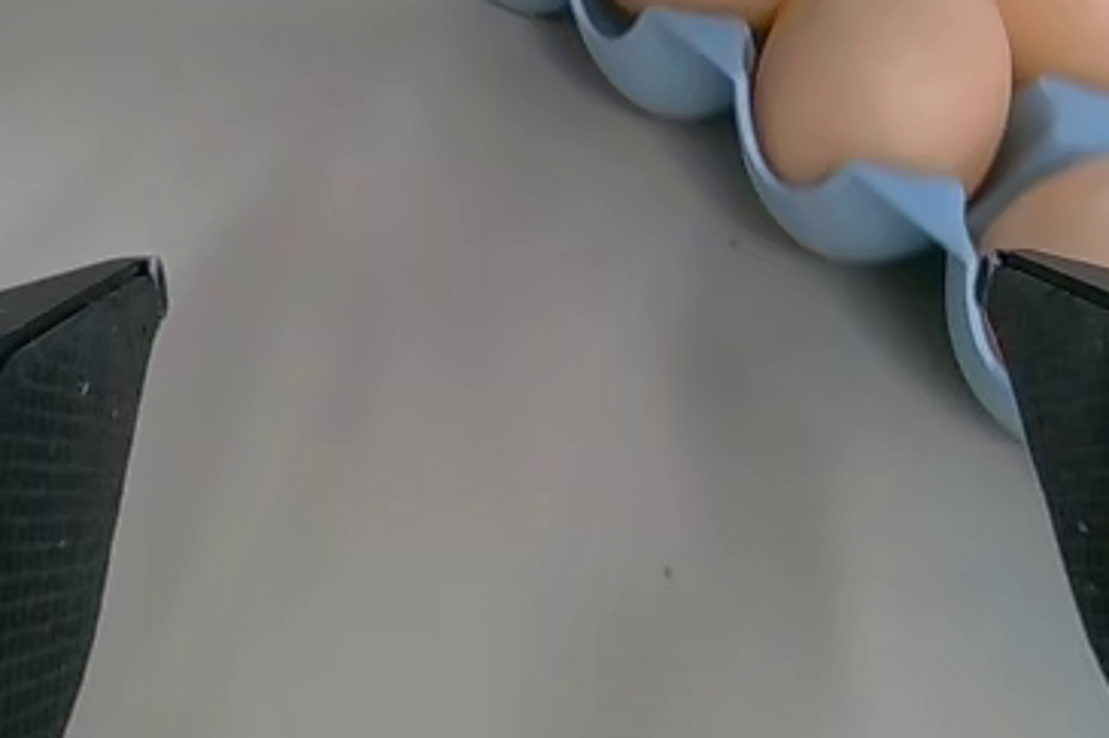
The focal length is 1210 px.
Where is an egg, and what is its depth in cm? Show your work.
Position in the image: (882, 65)
Endpoints: (761, 60), (1010, 64)
Size in the image = √((1010 − 761)² + (64 − 60)²) = 249 px
Physical size ≈ 4.1 cm
Depth = focal length × physical size ÷ size in the image = 1210 × 4.1 ÷ 249 = 19.9 cm
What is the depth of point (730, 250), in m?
0.218
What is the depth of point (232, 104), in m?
0.224
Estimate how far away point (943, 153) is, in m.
0.192
